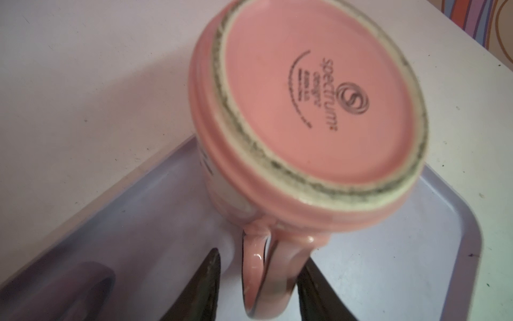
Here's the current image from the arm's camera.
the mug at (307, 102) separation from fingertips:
7.9 centimeters
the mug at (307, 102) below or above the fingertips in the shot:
above
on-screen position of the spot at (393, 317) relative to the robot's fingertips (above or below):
below
